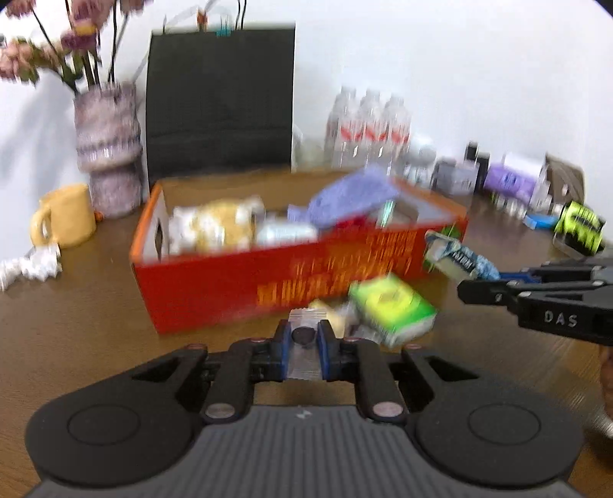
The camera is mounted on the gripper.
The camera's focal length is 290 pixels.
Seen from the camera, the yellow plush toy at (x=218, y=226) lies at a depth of 24.1 centimeters.
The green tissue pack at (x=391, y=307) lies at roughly 22.3 centimeters from the camera.
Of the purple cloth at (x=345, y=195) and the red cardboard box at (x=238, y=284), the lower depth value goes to the red cardboard box.
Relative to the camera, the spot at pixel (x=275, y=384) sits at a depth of 17.8 centimeters.
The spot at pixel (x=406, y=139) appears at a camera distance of 59.6 centimeters.
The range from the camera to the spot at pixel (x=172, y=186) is 35.7 centimeters.
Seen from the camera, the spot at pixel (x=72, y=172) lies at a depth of 45.2 centimeters.
